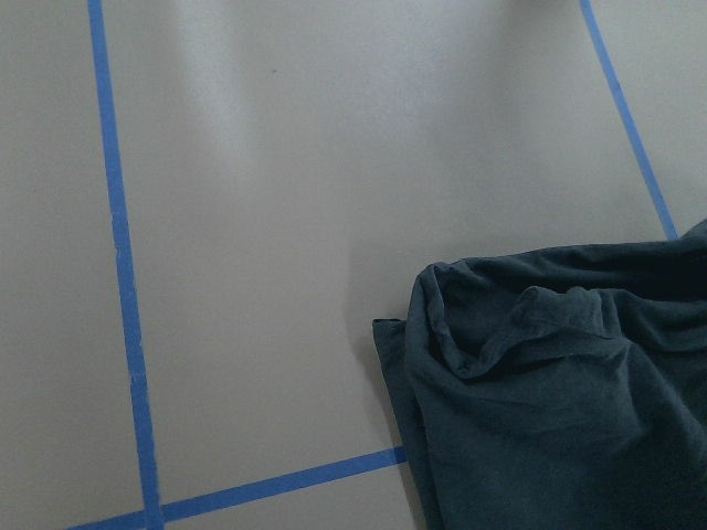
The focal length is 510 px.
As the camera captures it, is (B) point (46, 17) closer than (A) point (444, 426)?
No

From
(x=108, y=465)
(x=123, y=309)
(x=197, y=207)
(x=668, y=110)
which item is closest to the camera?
(x=108, y=465)

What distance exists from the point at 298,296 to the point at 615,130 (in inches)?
11.54

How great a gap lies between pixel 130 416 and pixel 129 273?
0.091m

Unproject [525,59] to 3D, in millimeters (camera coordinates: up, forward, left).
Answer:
(174, 426, -142)

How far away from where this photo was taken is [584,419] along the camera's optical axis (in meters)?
0.318

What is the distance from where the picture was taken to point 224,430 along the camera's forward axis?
31.8cm

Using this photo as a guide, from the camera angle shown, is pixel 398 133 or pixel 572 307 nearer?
pixel 572 307

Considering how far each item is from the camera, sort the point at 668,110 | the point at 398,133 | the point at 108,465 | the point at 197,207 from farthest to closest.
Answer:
the point at 668,110
the point at 398,133
the point at 197,207
the point at 108,465

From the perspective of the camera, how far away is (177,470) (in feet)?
1.012

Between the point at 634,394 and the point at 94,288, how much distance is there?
1.155ft

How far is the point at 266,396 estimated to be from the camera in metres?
0.327

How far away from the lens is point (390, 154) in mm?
385

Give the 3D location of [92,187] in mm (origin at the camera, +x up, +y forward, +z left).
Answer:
(55, 346, 176)

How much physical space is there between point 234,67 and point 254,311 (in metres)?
0.187

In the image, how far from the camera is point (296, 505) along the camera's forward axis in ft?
1.027

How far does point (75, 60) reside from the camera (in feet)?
1.210

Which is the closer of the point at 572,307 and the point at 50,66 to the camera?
the point at 572,307

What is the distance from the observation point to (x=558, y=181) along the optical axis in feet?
1.312

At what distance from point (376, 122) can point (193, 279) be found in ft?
0.585

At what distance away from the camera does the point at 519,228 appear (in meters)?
0.384

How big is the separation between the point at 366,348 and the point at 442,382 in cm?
5.7

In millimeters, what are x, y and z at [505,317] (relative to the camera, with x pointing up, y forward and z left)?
(-34, 349, -103)
